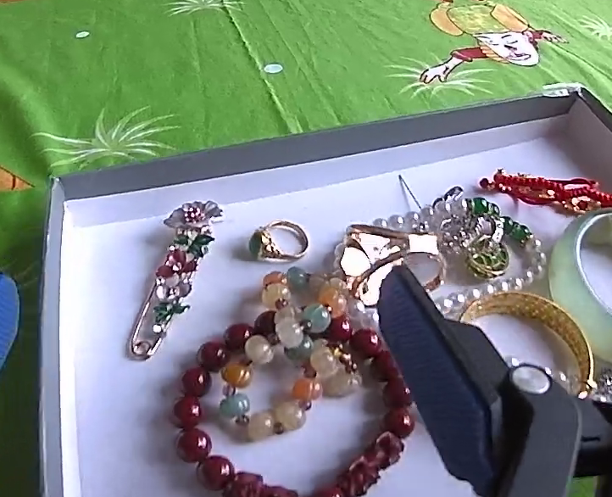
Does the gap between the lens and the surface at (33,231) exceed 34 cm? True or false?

False.

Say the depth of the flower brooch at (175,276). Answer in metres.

0.202 m.

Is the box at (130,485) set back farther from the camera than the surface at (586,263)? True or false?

False.

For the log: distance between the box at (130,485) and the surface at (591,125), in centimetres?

28.9 cm.

